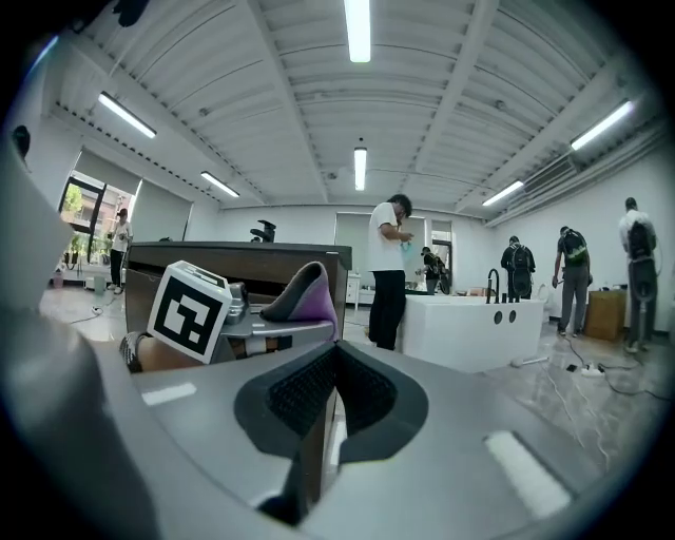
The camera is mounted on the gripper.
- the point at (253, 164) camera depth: 285.2cm.
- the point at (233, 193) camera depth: 338.5cm.
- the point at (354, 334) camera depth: 187.8cm.
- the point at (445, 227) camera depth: 413.5cm.
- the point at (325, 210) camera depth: 440.6cm.
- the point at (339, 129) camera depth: 203.7cm.
